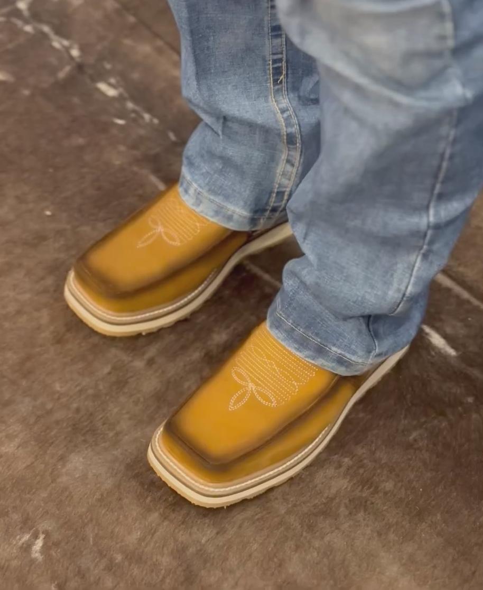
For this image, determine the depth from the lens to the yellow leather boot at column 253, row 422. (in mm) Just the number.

907

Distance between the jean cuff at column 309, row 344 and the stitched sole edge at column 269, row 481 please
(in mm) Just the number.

140

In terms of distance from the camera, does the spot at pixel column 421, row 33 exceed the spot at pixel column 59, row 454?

no

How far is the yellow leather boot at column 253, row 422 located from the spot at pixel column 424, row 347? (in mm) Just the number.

236

